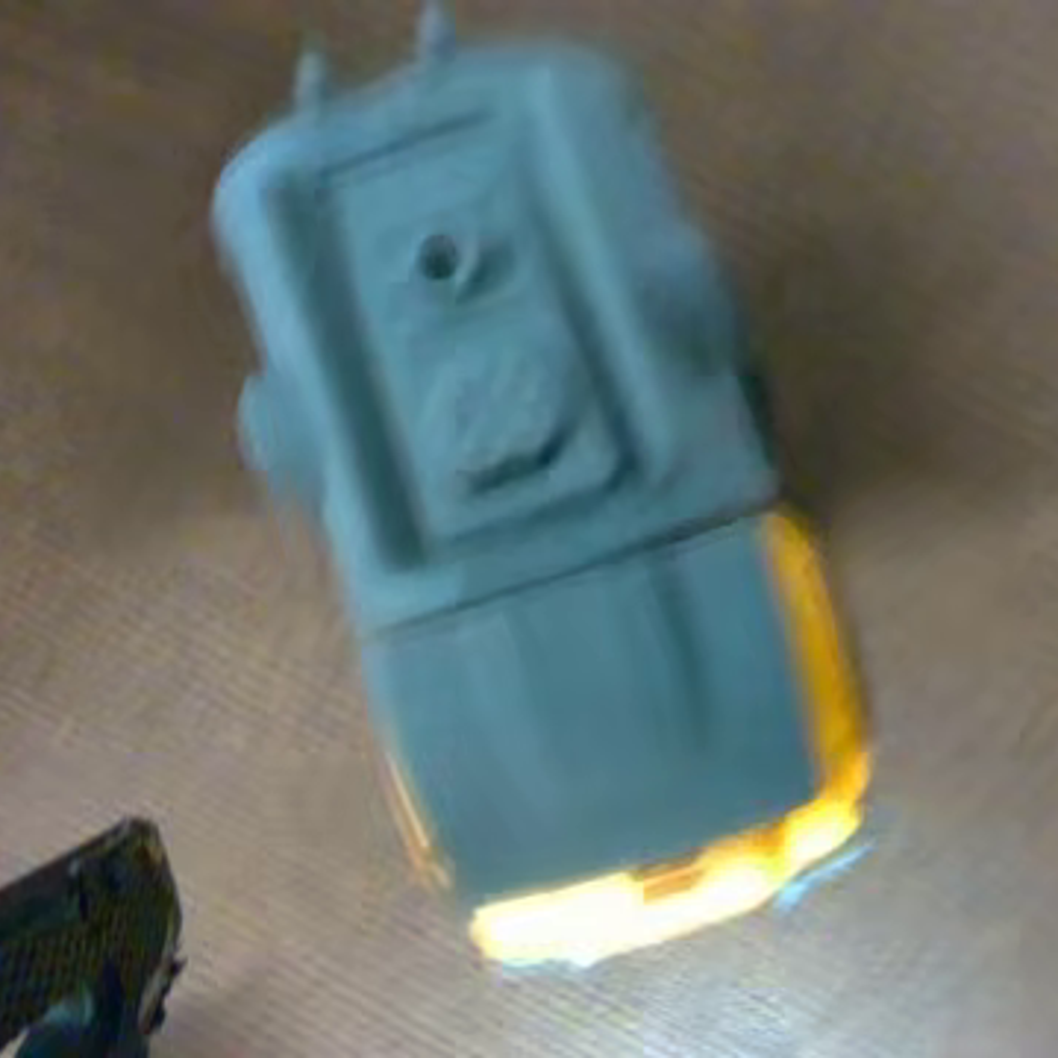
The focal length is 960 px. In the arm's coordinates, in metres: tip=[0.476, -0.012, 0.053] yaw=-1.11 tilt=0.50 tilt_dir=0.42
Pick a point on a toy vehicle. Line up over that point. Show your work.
Toy vehicle: at (498, 409)
Where the gripper would land: (633, 875)
Offset right in the image: about -0.013 m
Offset up in the image: about 0.046 m
Image right, in the arm's axes = (cos(yaw), sin(yaw)) = (cos(-1.11), sin(-1.11)) = (0.445, -0.896)
Image up, in the arm's axes = (-sin(yaw), cos(yaw)) = (0.896, 0.445)
Move = offset right * image right + offset up * image up = -0.013 * (0.445, -0.896) + 0.046 * (0.896, 0.445) = (0.035, 0.032) m
Target = tip + move = (0.476, -0.012) + (0.035, 0.032) = (0.511, 0.020) m
Length of the move = sqrt(0.035^2 + 0.032^2) = 0.047 m
Lined up before the move (within 0.02 m)? 0.047 >= 0.02, so no
